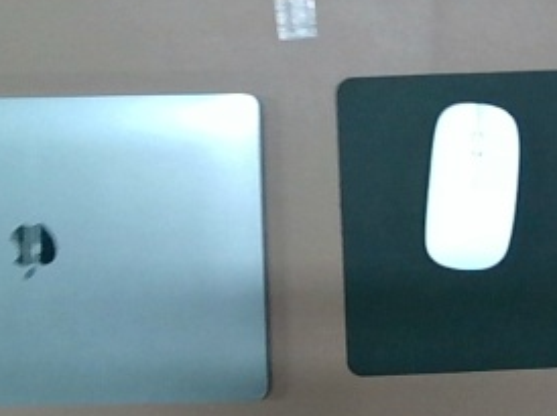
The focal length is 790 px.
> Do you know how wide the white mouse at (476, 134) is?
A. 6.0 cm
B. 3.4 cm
A. 6.0 cm
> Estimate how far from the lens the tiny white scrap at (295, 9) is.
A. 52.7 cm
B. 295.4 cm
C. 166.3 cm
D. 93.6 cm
A. 52.7 cm
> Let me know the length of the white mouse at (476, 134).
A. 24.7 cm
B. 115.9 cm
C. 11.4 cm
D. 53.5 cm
C. 11.4 cm
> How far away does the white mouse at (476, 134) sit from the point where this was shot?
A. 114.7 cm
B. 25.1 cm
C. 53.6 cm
C. 53.6 cm
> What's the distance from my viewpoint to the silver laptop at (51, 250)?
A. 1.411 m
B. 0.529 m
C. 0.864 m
B. 0.529 m
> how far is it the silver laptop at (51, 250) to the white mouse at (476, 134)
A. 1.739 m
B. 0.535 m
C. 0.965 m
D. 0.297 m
D. 0.297 m
